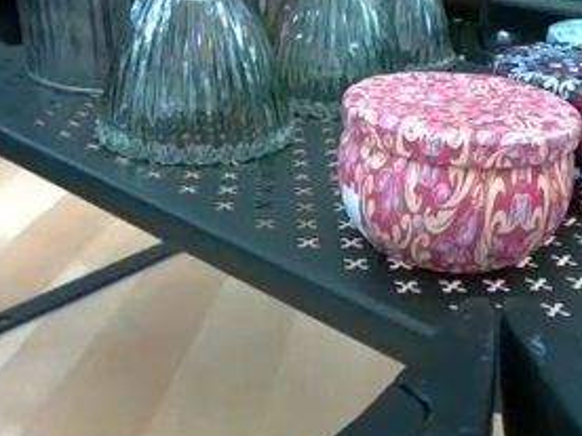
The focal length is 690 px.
The camera is separated from pixel (308, 359) by 354 mm.
The Euclidean distance from pixel (100, 121) to pixel (427, 123) measures 131 mm.
For pixel (100, 121) versus pixel (382, 93), the deeper object is pixel (100, 121).
Measured from the camera, pixel (258, 140) is 233 mm away.
